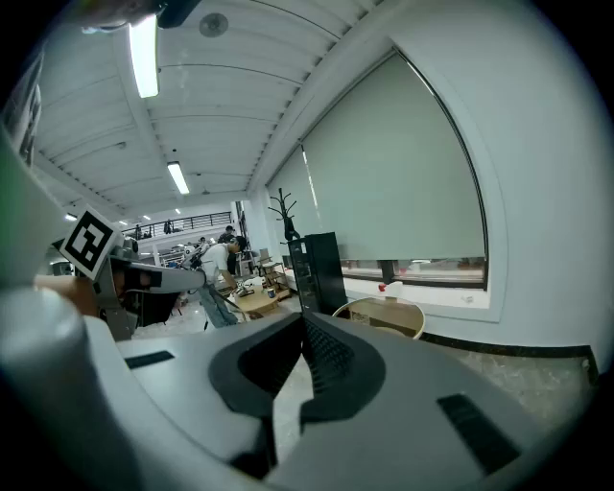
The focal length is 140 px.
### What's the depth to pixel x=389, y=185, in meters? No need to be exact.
1.1 m

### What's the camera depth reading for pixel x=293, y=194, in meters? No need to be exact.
2.5 m

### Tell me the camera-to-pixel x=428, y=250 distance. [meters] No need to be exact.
1.0 m

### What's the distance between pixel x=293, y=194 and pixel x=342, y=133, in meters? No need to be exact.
1.3 m

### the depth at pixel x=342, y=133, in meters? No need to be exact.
1.4 m

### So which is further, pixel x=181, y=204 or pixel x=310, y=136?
pixel x=181, y=204

